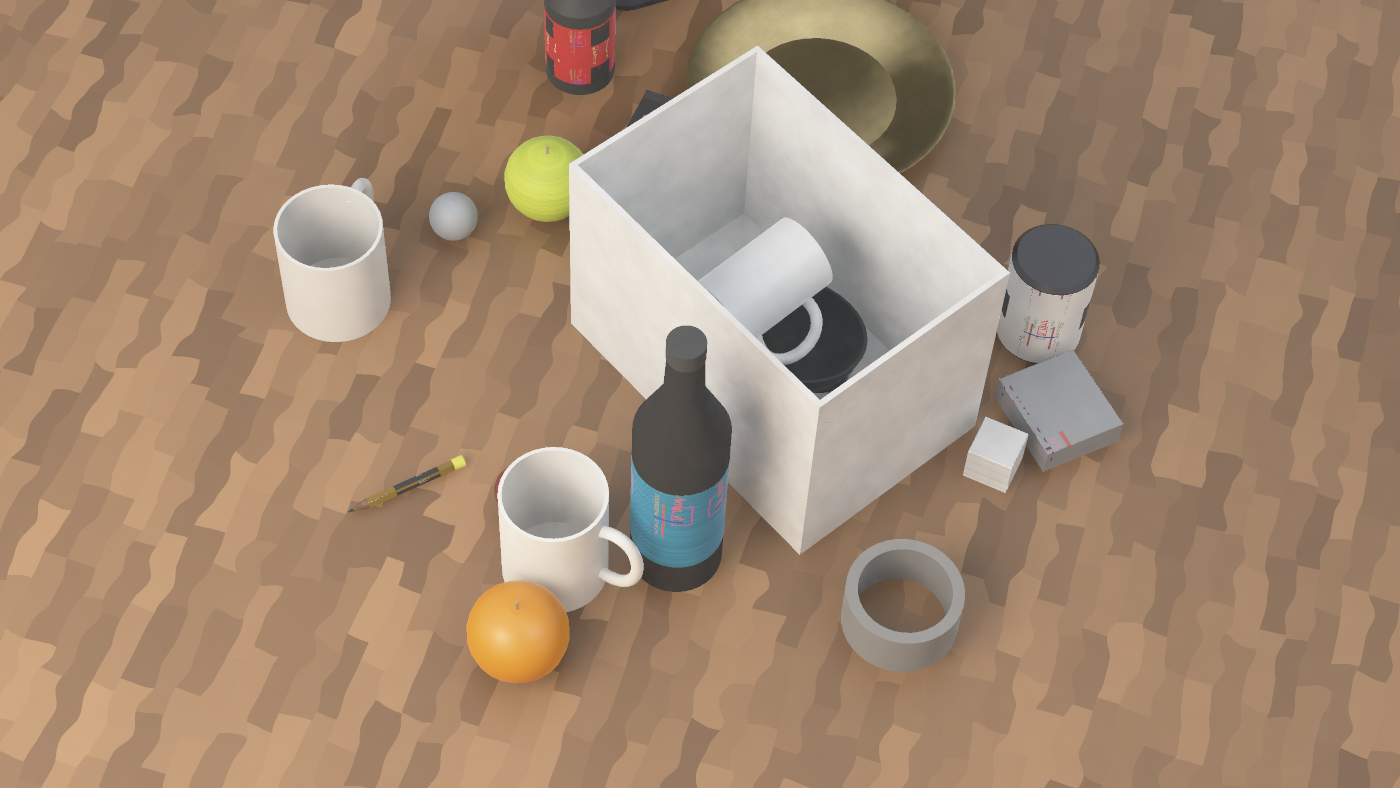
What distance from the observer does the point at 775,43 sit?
2.40 m

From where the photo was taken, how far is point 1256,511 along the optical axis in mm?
2135

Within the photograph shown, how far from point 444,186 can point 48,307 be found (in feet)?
1.19

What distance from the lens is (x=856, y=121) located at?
235.0cm

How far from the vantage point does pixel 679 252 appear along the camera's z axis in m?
2.25

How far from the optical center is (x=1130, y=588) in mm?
2090

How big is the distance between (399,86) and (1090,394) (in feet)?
2.30

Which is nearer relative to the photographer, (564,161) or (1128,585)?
(1128,585)

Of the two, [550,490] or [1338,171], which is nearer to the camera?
[550,490]

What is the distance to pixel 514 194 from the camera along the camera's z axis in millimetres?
2240

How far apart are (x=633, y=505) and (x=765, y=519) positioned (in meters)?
0.15

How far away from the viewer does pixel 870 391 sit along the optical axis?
196.1 centimetres

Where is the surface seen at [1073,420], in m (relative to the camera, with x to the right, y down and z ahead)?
(0.314, 0.022, 2.145)

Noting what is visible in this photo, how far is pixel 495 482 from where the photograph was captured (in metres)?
2.09

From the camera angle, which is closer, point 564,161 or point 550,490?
point 550,490

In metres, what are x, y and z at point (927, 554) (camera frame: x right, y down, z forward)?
(0.182, 0.129, 2.046)

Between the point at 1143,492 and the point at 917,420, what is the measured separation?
0.22m
